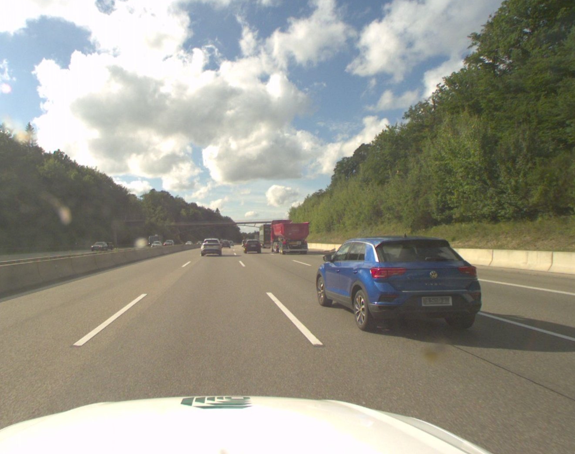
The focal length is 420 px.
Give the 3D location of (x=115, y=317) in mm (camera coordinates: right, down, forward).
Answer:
(-3410, 1768, 7791)

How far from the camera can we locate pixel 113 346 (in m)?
5.80

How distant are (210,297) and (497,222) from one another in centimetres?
2656

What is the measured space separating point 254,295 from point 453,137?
27.6m

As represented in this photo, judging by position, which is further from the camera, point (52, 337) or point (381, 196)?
point (381, 196)

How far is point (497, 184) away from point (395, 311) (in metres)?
27.7

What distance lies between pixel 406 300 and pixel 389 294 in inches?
14.7

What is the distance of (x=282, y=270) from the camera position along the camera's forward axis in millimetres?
20275

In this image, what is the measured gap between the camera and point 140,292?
38.9 feet

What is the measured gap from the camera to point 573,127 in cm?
4084

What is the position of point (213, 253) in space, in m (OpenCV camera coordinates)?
(-6.94, 2.36, 37.35)

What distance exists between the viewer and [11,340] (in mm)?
5856

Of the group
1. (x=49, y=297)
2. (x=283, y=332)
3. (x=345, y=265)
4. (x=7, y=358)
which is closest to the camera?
(x=7, y=358)

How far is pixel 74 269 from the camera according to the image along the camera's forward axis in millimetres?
17456

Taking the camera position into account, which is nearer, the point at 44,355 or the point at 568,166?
the point at 44,355

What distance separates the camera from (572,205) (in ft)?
82.3

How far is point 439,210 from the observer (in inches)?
1485

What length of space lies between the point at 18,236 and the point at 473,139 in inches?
2454

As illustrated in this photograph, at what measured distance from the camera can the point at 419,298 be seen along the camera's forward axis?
222 inches

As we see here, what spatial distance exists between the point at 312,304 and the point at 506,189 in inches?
956

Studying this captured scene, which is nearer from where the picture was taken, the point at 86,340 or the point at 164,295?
the point at 86,340

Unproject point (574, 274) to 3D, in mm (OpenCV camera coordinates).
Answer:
(9605, 1674, 16747)

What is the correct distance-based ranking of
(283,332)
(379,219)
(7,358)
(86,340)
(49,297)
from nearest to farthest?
(7,358) < (86,340) < (283,332) < (49,297) < (379,219)
